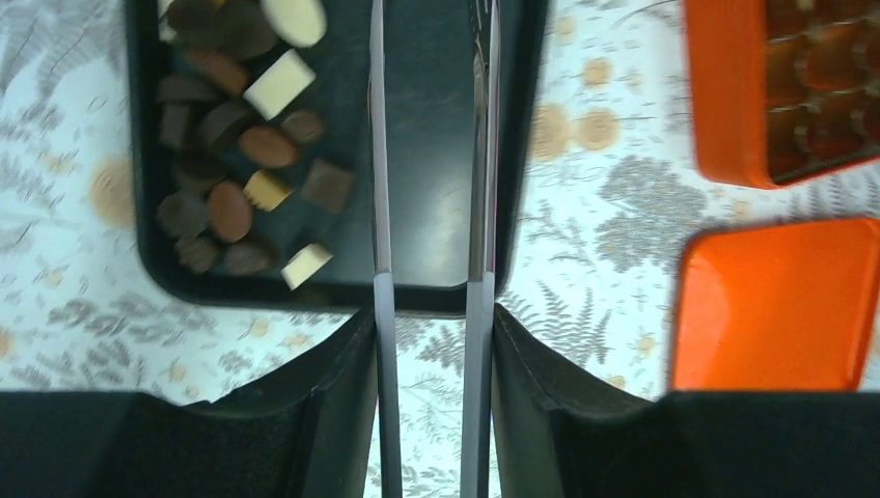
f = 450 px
<question>Suppose the robot wants the orange lid dead centre in its view. Should it rotate the camera left or right?
(1) left
(2) right</question>
<answer>(2) right</answer>
<question>To get the orange lid more centred, should the arm rotate the camera a bit left?
(1) no
(2) yes</question>
<answer>(1) no</answer>
